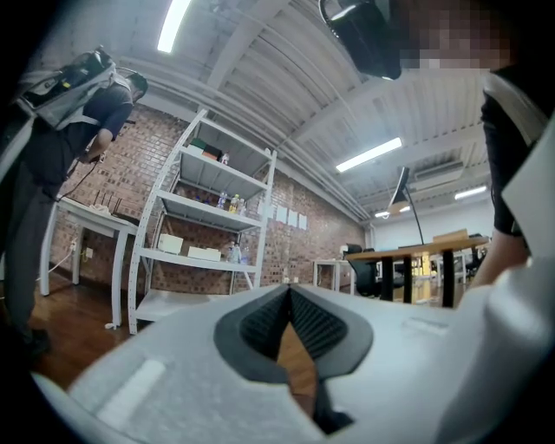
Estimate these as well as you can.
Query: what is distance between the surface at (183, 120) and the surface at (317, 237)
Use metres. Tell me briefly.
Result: About 3.01 meters apart.
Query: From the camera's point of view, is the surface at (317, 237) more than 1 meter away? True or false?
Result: True.
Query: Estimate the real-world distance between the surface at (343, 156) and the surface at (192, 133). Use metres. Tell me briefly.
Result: Just about 2.68 meters.
